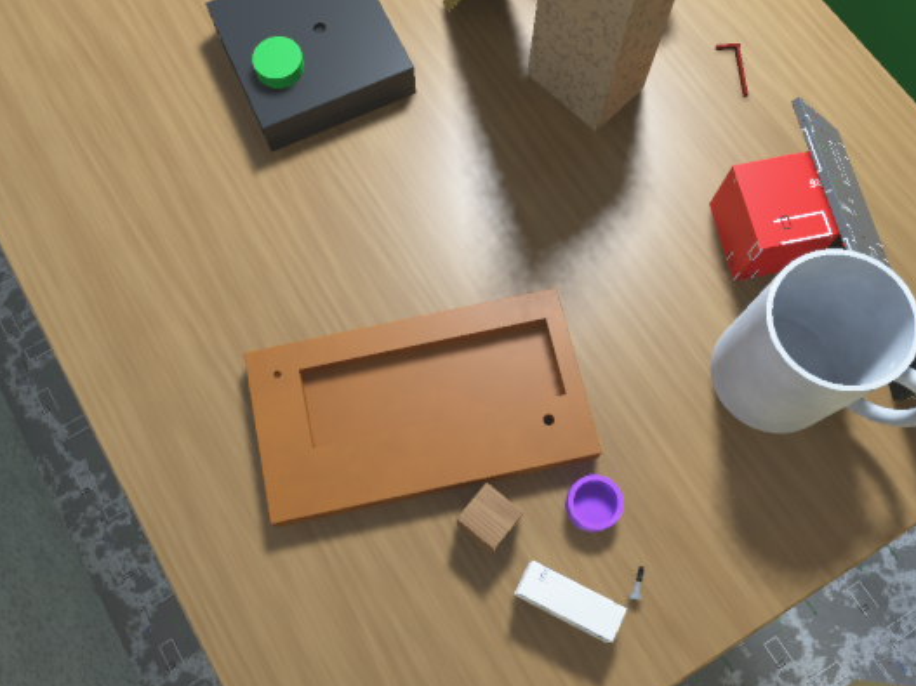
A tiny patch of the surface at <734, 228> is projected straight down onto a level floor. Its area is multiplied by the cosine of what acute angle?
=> 90 deg.
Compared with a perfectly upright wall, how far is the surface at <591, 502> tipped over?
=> 90 deg.
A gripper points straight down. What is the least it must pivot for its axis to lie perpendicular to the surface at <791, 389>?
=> 90 deg.
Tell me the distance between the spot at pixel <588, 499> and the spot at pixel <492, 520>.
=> 7 cm.
